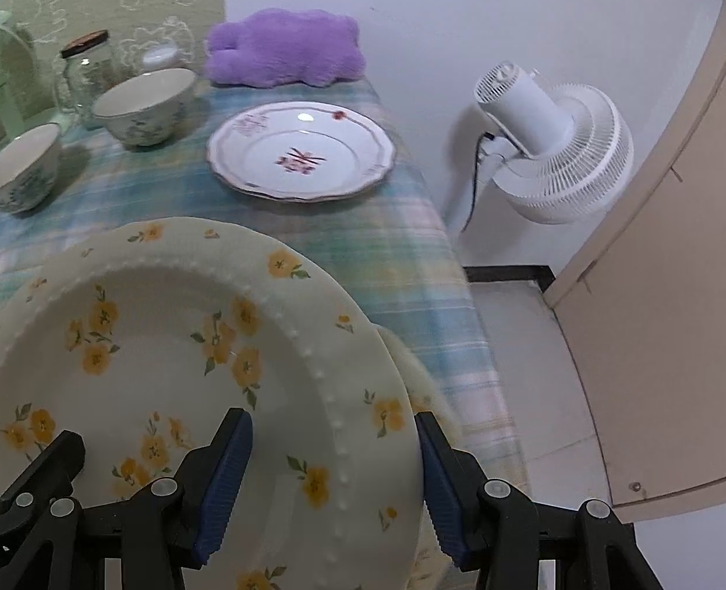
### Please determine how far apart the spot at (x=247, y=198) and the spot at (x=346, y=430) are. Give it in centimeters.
25.9 cm

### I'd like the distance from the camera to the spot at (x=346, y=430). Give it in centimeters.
10.2 cm

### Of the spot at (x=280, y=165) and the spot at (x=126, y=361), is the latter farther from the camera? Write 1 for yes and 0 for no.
0

